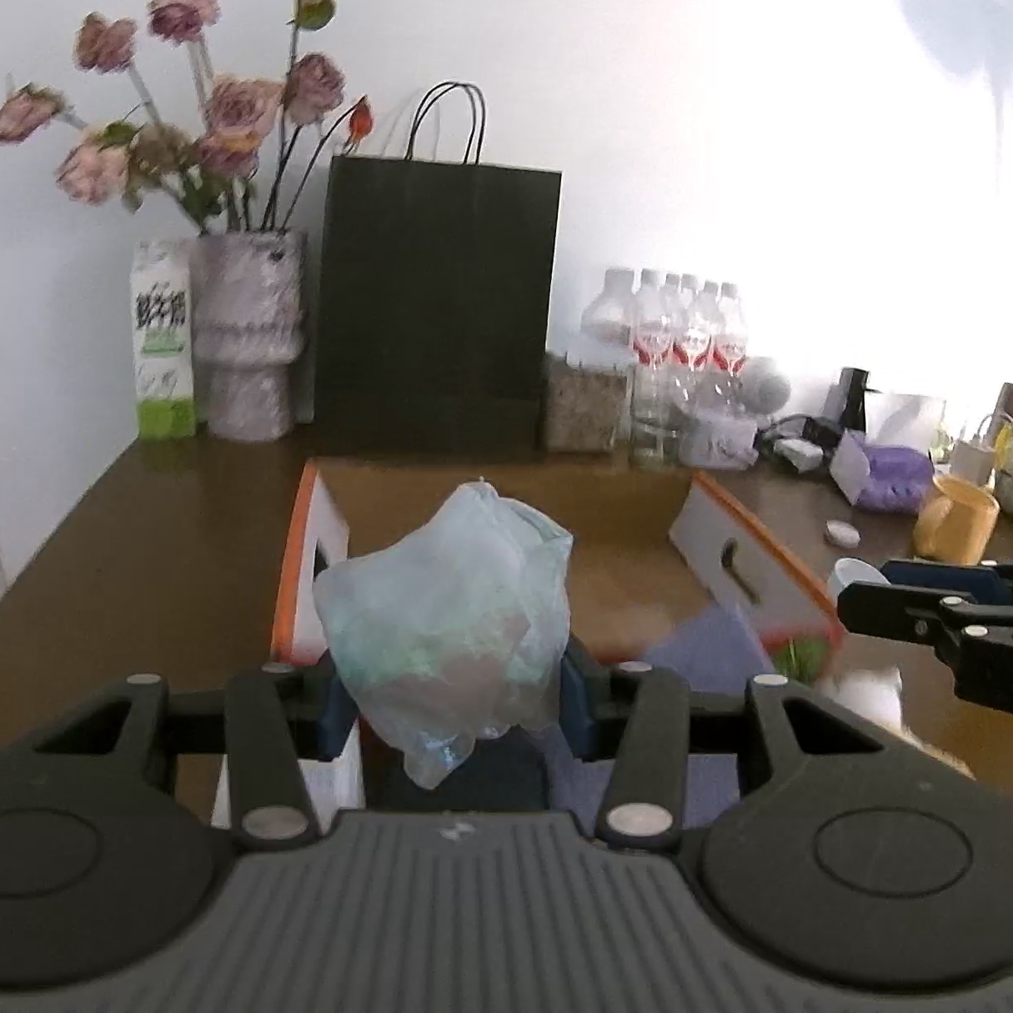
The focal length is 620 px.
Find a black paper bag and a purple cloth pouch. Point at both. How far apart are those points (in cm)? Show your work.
Black paper bag: at (438, 254), depth ≈ 64.5 cm
Purple cloth pouch: at (897, 483), depth ≈ 65.8 cm
Offset across the image ≈ 63.6 cm
Depth offset = 65.8 - 64.5 = 1.3 cm
Distance = √(offset across the image² + depth offset²) = √(63.6² + 1.3²) = 63.6 cm
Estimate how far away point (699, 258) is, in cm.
77.4
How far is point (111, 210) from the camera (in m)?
0.666
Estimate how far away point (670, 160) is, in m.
0.715
